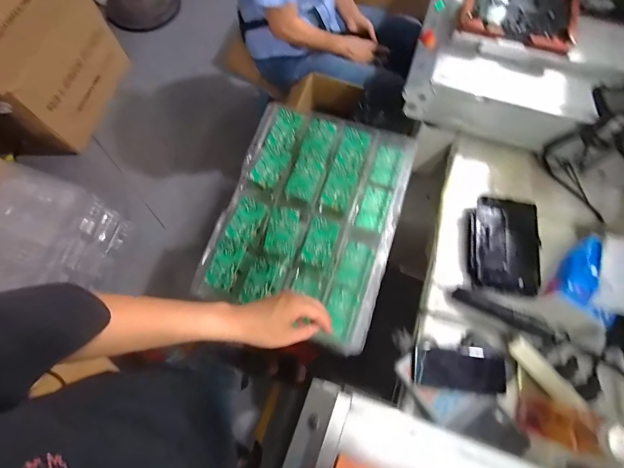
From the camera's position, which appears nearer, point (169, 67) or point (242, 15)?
point (242, 15)

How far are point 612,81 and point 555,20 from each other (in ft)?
0.542

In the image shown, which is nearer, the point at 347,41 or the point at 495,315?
the point at 495,315

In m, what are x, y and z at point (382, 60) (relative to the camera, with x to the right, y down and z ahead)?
(0.235, -0.580, 1.144)

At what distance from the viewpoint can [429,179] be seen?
1033 mm

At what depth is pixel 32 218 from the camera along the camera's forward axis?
1.235 metres

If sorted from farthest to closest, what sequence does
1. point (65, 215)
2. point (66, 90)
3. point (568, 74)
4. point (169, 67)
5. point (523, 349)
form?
1. point (169, 67)
2. point (66, 90)
3. point (65, 215)
4. point (568, 74)
5. point (523, 349)

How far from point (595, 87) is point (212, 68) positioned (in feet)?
5.922

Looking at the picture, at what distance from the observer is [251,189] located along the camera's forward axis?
30.40 inches

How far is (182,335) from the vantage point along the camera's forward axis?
17.16 inches

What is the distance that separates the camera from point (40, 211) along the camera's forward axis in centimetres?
124.7

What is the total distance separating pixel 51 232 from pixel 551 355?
4.920 feet

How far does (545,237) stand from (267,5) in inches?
33.73

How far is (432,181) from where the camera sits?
102.8cm

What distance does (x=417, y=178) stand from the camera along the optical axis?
1054 mm

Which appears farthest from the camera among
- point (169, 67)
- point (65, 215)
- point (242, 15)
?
point (169, 67)

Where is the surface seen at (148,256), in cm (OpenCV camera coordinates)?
(-78.3, 11.0, 163.8)

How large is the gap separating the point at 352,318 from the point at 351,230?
185 millimetres

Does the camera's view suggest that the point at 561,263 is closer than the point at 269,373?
Yes

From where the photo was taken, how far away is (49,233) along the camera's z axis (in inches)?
47.72

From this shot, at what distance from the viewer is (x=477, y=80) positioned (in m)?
0.738

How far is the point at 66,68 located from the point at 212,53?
73.3cm

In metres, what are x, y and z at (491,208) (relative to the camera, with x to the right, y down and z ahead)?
(0.377, -0.053, 0.718)
